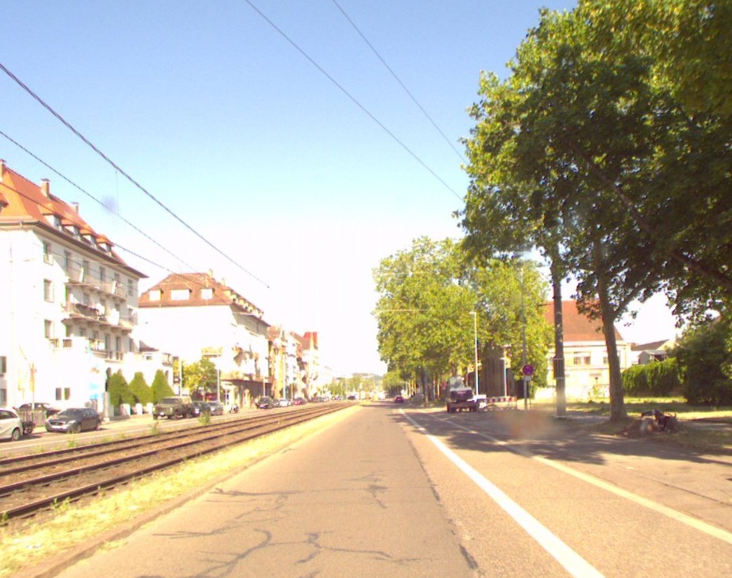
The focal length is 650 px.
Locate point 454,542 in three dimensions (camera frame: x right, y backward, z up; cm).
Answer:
(88, -624, -251)

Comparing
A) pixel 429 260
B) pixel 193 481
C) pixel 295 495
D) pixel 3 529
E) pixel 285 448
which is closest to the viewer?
pixel 3 529

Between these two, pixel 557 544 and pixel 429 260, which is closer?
pixel 557 544

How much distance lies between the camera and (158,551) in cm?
612

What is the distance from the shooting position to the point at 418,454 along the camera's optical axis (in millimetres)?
16059

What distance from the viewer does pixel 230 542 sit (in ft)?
21.4

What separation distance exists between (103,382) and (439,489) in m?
52.1

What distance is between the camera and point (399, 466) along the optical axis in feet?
44.8

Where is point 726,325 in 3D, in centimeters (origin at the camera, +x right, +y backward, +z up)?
(1492, -2703, -156)

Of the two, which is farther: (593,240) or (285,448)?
(593,240)

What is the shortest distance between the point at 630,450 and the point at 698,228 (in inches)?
213

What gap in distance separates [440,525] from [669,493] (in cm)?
457

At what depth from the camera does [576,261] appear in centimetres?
2857

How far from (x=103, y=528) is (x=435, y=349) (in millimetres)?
59932

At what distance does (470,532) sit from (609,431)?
1670 cm

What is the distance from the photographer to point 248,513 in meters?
8.12

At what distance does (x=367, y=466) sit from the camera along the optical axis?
541 inches

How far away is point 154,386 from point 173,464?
5680 cm

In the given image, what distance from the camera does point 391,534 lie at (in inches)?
268

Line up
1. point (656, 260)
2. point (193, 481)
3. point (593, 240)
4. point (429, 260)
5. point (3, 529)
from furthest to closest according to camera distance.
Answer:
1. point (429, 260)
2. point (593, 240)
3. point (656, 260)
4. point (193, 481)
5. point (3, 529)

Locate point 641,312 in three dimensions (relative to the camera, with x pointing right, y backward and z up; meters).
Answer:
(11.00, -26.18, -1.03)

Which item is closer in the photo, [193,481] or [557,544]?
[557,544]

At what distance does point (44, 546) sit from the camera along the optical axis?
6.17 m
